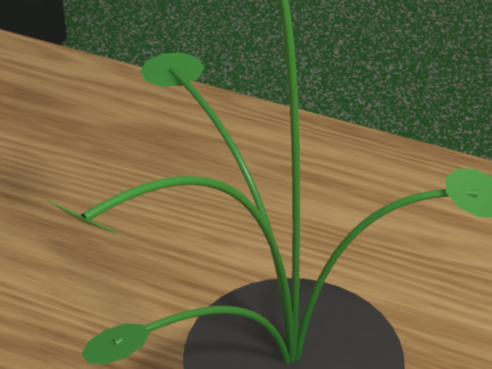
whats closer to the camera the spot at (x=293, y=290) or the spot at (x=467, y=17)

the spot at (x=293, y=290)

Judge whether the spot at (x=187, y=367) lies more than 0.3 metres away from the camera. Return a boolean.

true

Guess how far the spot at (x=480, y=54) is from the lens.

around 2.137 metres

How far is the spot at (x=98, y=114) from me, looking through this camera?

around 1.018 metres

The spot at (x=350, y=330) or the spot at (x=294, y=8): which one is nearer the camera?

the spot at (x=350, y=330)

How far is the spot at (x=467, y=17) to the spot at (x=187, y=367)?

around 1.672 metres

